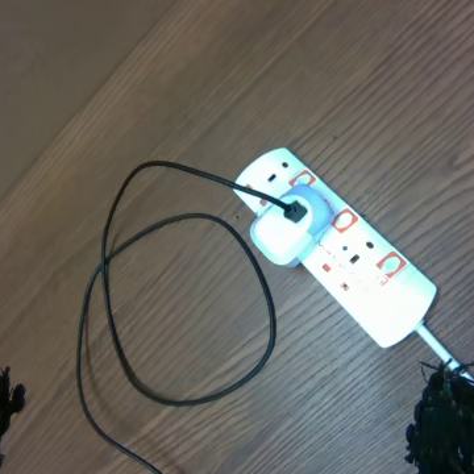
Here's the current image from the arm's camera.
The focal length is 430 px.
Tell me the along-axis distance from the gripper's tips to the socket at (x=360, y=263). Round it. 0.24 m
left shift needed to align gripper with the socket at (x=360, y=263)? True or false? false
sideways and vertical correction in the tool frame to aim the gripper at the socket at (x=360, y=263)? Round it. 0.12 m to the right, 0.10 m down
